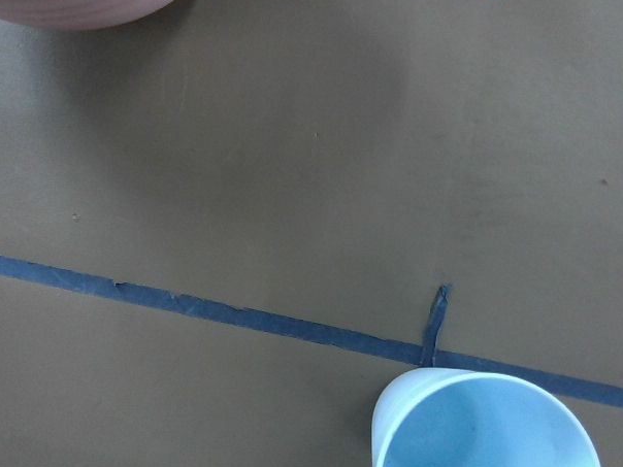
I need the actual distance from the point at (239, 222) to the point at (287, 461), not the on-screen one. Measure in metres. About 0.124 metres.
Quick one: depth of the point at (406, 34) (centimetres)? About 26.9 centimetres.
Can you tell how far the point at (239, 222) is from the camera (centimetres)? About 25.4 centimetres.
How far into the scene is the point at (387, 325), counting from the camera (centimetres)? About 24.7 centimetres.
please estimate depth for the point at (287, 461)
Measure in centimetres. About 23.7 centimetres.
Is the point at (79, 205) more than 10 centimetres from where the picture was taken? Yes.
